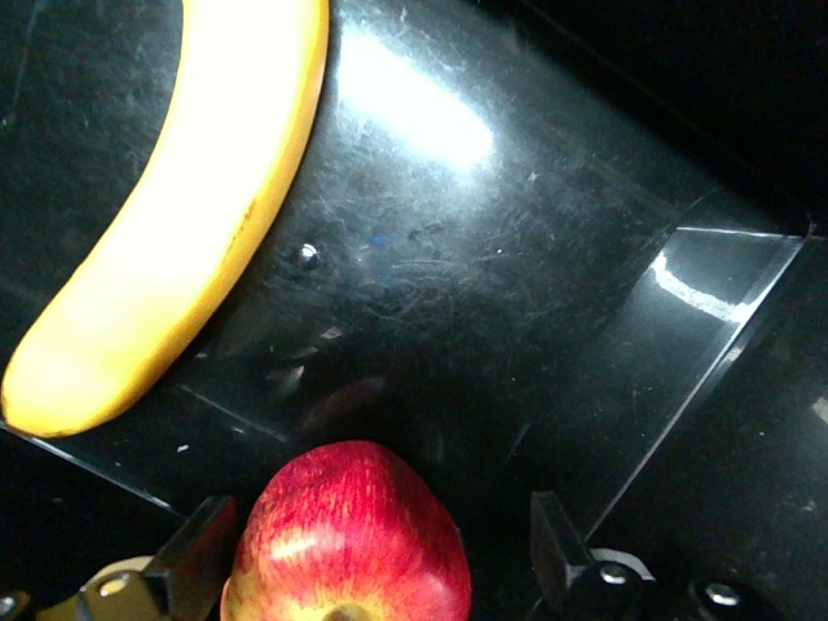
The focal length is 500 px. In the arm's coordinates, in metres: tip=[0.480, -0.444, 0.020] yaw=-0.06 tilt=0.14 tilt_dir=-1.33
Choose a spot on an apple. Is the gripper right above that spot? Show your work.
Apple: at (349, 540)
Where the gripper would land: (386, 505)
Error right in the image ≈ -0.008 m
Error up in the image ≈ 0.015 m (as if seen from straight overhead; perspective puts the point's pixel below the landing spot)
Image right, in the arm's axes = (cos(yaw), sin(yaw)) = (cos(-0.06), sin(-0.06)) = (0.998, -0.060)
Image up, in the arm's axes = (-sin(yaw), cos(yaw)) = (0.060, 0.998)
Move = error right · image right + error up · image up = -0.008 · (0.998, -0.060) + 0.015 · (0.060, 0.998) = (-0.007, 0.015) m
Target = tip + move = (0.480, -0.444) + (-0.007, 0.015) = (0.473, -0.429) m
Distance to move = √((-0.007)² + 0.015²) = 0.017 m
Lined up (within 0.02 m)? 0.017 < 0.02, so yes
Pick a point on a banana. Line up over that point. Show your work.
Banana: at (190, 225)
Where the gripper would land: (386, 505)
Error right in the image ≈ -0.049 m
Error up in the image ≈ 0.092 m
Image right, in the arm's axes = (cos(yaw), sin(yaw)) = (cos(-0.06), sin(-0.06)) = (0.998, -0.060)
Image up, in the arm's axes = (-sin(yaw), cos(yaw)) = (0.060, 0.998)
Move = error right · image right + error up · image up = -0.049 · (0.998, -0.060) + 0.092 · (0.060, 0.998) = (-0.043, 0.095) m
Target = tip + move = (0.480, -0.444) + (-0.043, 0.095) = (0.437, -0.349) m
Distance to move = √((-0.043)² + 0.095²) = 0.104 m
Lined up already (within 0.02 m)? 0.104 ≥ 0.02, so no
